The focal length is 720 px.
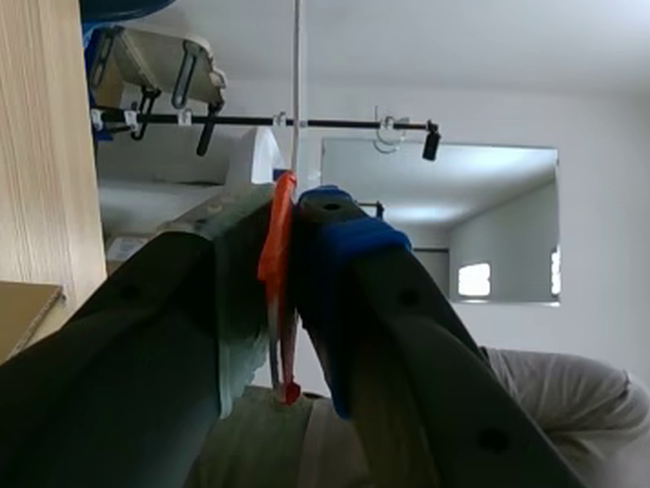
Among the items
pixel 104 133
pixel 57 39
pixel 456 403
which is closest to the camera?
pixel 456 403

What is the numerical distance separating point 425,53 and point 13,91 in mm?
1942

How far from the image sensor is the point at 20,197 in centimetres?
42.0

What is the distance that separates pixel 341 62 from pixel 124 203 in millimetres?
832

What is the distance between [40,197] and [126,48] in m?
1.740

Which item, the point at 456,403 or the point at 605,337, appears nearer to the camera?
the point at 456,403

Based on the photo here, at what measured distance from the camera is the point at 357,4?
190.1 cm

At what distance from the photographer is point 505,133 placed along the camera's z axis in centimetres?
248.0

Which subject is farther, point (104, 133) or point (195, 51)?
point (104, 133)

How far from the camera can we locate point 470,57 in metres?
2.201

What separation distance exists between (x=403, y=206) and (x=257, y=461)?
71.32 inches

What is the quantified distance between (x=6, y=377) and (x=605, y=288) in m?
2.570

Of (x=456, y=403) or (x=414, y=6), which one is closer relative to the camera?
(x=456, y=403)

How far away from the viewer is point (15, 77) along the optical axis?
0.400 meters

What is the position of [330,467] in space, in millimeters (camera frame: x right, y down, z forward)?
(10, 343, 1129)

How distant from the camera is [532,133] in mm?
2476

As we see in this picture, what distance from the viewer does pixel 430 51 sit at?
2187 mm

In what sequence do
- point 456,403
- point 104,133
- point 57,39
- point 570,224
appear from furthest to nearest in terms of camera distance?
point 570,224, point 104,133, point 57,39, point 456,403

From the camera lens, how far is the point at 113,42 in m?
1.997

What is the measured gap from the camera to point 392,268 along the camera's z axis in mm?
97

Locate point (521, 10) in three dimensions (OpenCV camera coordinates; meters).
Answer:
(0.534, -0.636, 1.868)

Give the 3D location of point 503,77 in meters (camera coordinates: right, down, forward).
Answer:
(0.606, -0.566, 2.358)

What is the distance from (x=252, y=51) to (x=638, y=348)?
163.6cm
